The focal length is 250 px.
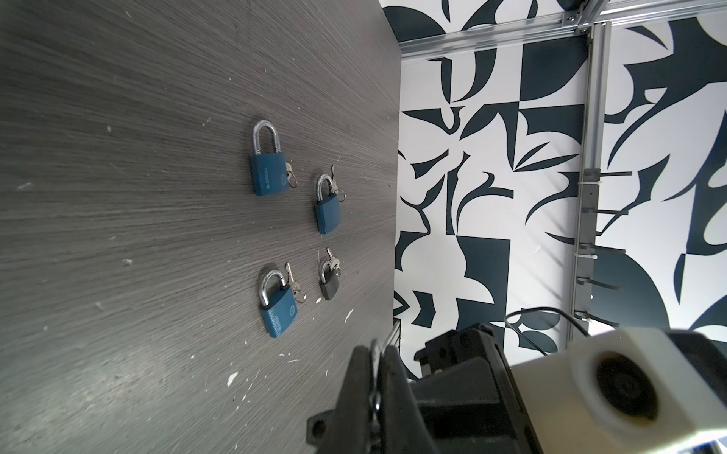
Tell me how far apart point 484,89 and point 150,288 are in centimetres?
75.0

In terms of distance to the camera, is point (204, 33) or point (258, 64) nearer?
point (204, 33)

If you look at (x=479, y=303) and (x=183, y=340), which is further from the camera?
(x=479, y=303)

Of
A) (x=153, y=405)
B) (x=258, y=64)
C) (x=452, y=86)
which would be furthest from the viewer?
(x=452, y=86)

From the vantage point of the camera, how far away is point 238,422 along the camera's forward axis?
0.232m

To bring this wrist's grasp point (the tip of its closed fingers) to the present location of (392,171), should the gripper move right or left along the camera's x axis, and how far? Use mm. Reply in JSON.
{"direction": "right", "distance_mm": 52}

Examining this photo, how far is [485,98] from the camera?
0.662 m

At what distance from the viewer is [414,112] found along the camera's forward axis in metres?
0.727

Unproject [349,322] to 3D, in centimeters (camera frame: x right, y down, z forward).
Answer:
(-4.0, 17.3, 44.5)

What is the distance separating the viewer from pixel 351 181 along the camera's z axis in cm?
43.1

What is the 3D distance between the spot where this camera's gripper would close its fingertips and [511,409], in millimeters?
88

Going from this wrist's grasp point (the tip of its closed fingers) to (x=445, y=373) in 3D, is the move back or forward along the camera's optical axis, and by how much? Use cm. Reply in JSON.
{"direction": "forward", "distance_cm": 3.3}

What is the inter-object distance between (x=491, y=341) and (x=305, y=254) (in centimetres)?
22.7

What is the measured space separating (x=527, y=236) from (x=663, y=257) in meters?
0.262

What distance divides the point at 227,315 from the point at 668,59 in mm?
902

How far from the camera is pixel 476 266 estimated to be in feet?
2.269

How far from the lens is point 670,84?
0.536 meters

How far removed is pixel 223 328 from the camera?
21.3 cm

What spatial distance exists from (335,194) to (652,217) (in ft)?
2.283

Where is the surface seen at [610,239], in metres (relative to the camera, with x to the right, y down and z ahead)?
(0.547, 0.050, 0.584)

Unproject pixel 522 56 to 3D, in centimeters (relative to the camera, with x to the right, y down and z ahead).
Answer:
(37.1, -37.1, 62.9)

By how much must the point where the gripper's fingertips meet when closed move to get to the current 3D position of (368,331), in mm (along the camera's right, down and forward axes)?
(-7, 177, 444)

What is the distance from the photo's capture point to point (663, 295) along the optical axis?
1.825 feet

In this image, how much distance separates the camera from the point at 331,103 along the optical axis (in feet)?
1.172

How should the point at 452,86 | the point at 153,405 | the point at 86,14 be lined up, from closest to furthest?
the point at 86,14 < the point at 153,405 < the point at 452,86

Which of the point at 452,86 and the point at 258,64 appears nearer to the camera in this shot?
the point at 258,64

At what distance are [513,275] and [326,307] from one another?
52.2 cm
